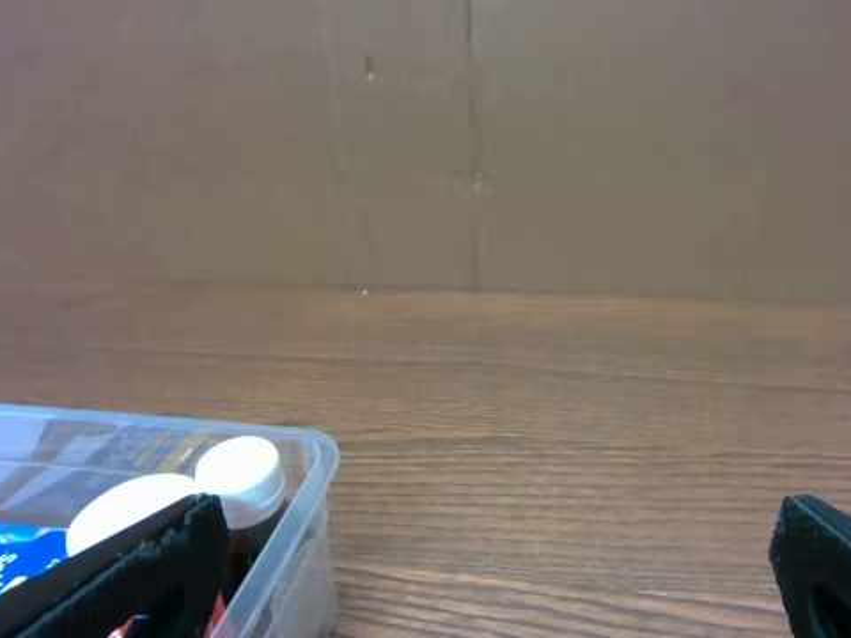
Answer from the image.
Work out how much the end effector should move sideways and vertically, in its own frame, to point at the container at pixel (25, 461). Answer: left 24.0 centimeters, then down 11.8 centimeters
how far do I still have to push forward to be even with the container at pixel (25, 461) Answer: about 16.1 centimeters
